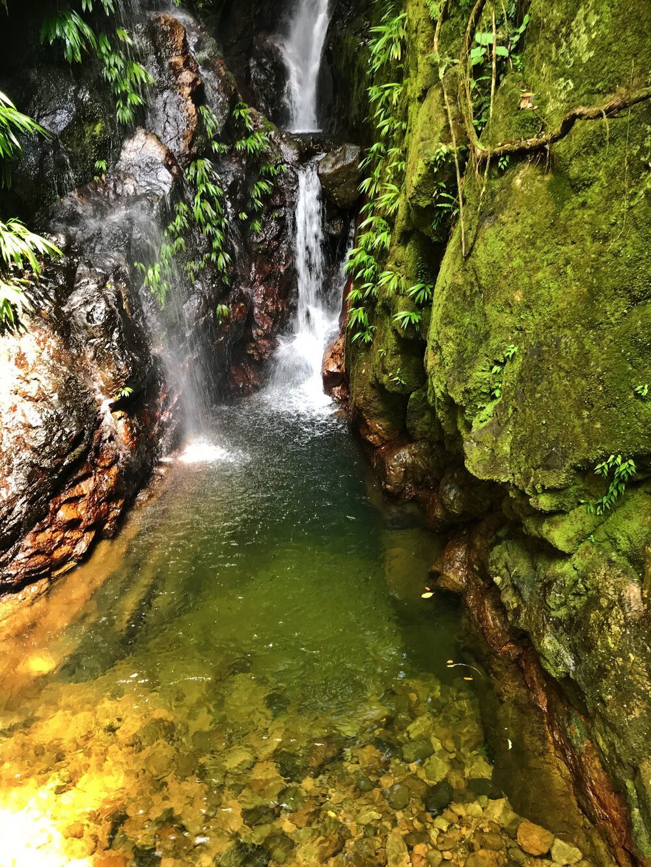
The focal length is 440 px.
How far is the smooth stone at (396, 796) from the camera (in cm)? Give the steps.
Edge pixels: (392, 784), (404, 808)
Real span ≈ 17.7 cm
Span in pixels = √((404 - 392)² + (808 - 784)²) = 27 px
Distance from the camera = focal length × real span / span in pixels = 440 × 17.7 / 27 = 288.4 cm
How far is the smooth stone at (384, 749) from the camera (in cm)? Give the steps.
Edge pixels: (371, 743), (400, 757)
Real span ≈ 24.3 cm
Span in pixels = √((400 - 371)² + (757 - 743)²) = 32 px
Distance from the camera = focal length × real span / span in pixels = 440 × 24.3 / 32 = 334.1 cm
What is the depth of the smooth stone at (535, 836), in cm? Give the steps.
Edge pixels: (517, 830), (551, 846)
Real span ≈ 23.1 cm
Span in pixels = √((551 - 517)² + (846 - 830)²) = 38 px
Distance from the camera = focal length × real span / span in pixels = 440 × 23.1 / 38 = 267.5 cm
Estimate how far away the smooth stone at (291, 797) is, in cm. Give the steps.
Edge pixels: (277, 798), (305, 798)
Real span ≈ 18.8 cm
Span in pixels = 305 - 277 = 28 px
Distance from the camera = focal length × real span / span in pixels = 440 × 18.8 / 28 = 295.4 cm
